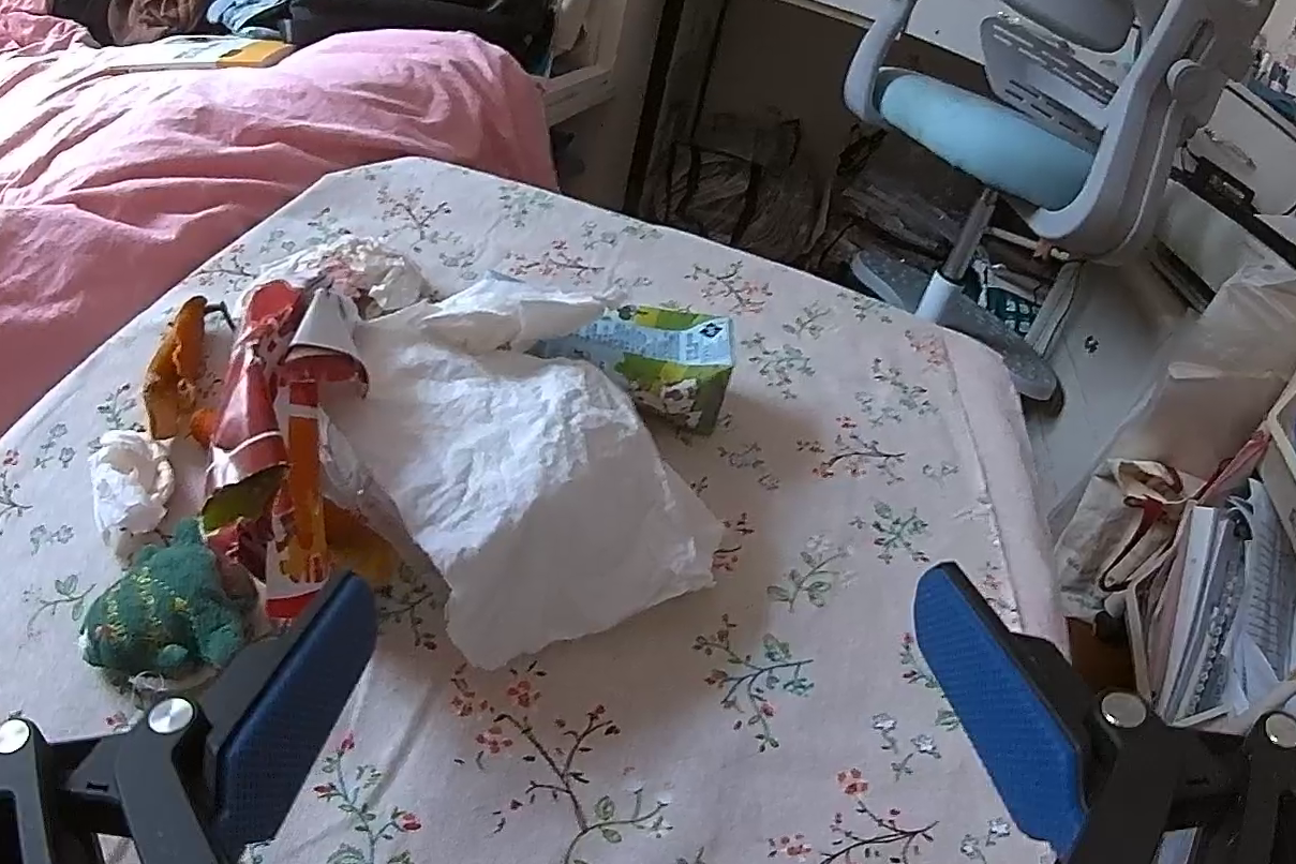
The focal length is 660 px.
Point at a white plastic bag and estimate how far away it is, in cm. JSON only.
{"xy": [535, 495], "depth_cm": 19.1}
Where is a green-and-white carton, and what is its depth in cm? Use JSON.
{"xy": [671, 365], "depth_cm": 29.5}
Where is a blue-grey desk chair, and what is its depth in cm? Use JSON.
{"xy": [1060, 102], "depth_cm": 55.0}
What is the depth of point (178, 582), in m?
0.167
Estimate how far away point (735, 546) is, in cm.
26.4
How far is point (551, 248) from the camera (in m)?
0.417
